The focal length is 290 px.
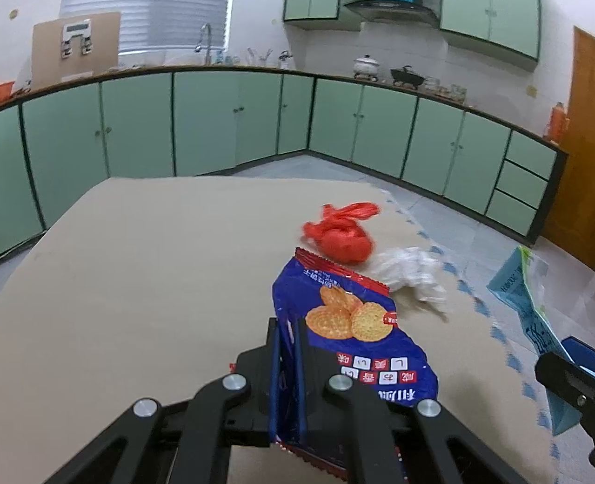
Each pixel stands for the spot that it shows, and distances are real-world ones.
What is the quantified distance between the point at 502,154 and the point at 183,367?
2150 mm

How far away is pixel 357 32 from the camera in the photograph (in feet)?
7.48

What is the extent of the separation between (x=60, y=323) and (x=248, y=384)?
0.24 meters

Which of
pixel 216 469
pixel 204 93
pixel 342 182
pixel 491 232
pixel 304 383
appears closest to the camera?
pixel 216 469

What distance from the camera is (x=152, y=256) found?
291 mm

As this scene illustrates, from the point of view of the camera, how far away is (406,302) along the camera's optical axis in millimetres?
270

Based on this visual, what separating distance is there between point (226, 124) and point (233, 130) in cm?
8.3

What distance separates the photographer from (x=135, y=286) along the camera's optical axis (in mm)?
248

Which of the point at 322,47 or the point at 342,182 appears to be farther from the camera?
the point at 322,47

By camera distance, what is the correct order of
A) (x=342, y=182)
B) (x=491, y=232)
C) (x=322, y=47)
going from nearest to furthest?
1. (x=342, y=182)
2. (x=491, y=232)
3. (x=322, y=47)

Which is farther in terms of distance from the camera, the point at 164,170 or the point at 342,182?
the point at 164,170

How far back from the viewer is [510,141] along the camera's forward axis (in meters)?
1.47

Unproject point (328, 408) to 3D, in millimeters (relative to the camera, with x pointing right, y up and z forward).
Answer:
(9, -45, 68)

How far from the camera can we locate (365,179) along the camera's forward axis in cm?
219.0

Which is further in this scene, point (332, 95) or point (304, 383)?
point (332, 95)

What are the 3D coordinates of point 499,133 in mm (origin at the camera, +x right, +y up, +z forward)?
(1383, 764, 1506)

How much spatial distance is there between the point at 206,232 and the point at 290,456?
0.27 metres

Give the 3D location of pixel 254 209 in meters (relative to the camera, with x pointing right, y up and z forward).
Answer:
(-0.061, 0.046, 0.406)

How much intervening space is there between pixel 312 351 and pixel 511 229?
2230mm

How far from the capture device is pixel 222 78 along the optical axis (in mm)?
1563

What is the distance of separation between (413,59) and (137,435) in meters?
2.89

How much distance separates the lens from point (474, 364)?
0.672 ft

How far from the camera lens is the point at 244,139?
76.95 inches
